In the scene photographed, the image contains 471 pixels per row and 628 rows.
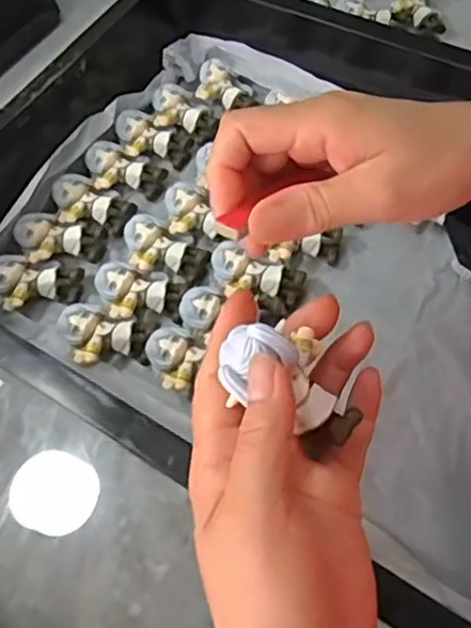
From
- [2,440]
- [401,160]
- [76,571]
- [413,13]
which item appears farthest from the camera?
[413,13]

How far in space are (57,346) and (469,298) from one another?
0.27 meters

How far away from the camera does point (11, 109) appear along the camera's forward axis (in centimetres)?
44.8

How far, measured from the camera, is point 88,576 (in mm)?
400

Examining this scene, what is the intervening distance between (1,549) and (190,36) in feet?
1.26

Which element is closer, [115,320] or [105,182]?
[115,320]

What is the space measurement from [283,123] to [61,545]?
27.7cm

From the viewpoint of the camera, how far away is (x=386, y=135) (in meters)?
0.25

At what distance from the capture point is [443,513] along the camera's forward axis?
362 millimetres

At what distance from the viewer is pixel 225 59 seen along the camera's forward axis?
0.51 metres

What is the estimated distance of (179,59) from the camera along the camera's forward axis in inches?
20.68

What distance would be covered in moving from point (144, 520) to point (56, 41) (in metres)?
0.45

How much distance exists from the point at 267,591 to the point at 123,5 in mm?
422

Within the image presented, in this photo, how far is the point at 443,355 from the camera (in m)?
0.40

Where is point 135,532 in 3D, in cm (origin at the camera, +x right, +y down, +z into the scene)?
(-5.2, 11.8, 40.7)

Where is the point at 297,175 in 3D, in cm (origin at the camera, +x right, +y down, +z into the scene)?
(2.8, -6.2, 28.3)

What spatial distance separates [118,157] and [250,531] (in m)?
0.34

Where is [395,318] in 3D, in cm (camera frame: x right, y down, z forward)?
(10.4, 0.2, 41.3)

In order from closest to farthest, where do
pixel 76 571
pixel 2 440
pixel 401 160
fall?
pixel 401 160 → pixel 76 571 → pixel 2 440

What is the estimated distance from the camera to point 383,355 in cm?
40.4

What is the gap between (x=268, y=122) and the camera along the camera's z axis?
0.843 ft

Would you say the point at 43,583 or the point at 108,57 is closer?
the point at 43,583
